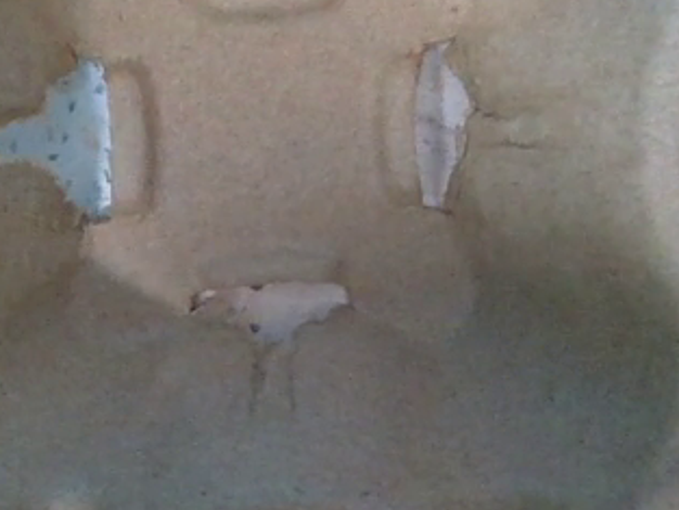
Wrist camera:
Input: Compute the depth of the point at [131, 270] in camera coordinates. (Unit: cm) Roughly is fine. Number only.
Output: 12
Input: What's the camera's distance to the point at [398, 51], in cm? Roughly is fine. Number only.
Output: 12
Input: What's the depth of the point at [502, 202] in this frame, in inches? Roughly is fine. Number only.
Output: 4
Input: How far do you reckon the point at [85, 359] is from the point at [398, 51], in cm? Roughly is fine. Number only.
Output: 6
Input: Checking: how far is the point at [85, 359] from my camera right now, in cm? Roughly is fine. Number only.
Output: 10
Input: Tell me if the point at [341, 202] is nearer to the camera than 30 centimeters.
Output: yes
